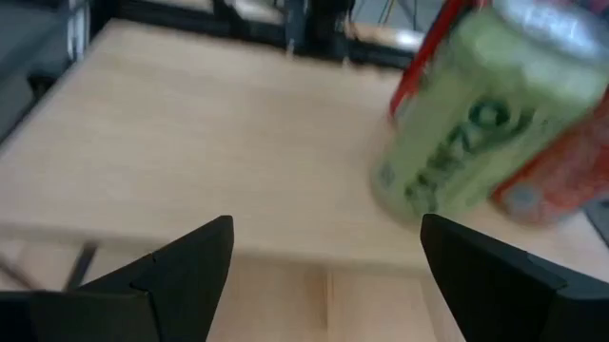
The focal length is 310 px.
Q: Is the gap between the fingertips and the orange-red can seen at <557, 171> smaller than 30 centimeters? Answer yes or no.
A: Yes.
Q: Sideways distance, fingertips to the blurred green can seen at <457, 133>? A rough figure will do. Reply in plain English.
A: Laterally, the blurred green can seen at <457, 133> lies away from the gripper tips by 6 centimeters to the right.
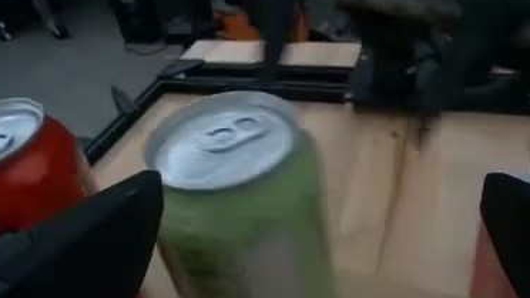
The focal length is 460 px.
Q: Is the gap between the fingertips and the can seen at <247, 227> smaller than 2.6 centimeters? Answer yes or no.
A: No.
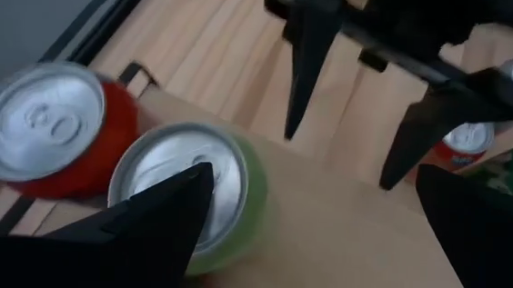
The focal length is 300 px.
Q: Is the gap between the fingertips and the red shelf can seen at <53, 134> smaller than 20 centimeters? Answer yes or no.
A: Yes.
